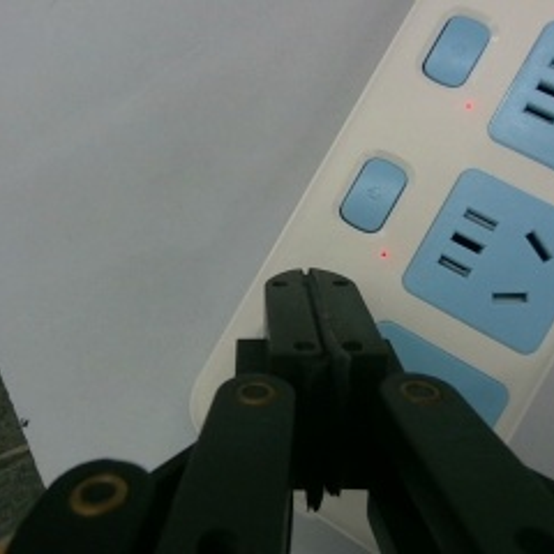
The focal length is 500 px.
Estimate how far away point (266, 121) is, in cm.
16.2
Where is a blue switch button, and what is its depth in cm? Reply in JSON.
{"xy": [465, 38], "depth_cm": 12.5}
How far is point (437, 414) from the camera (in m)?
0.067
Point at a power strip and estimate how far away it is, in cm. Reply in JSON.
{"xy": [488, 174], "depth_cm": 12.0}
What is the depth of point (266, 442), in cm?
6.1
